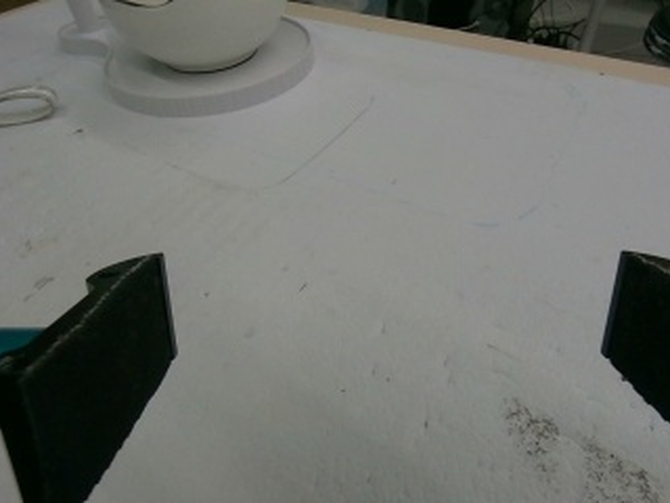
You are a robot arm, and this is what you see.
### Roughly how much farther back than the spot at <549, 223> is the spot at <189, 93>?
92mm

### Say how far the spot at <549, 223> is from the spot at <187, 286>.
180mm

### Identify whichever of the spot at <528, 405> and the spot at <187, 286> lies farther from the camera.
the spot at <187, 286>

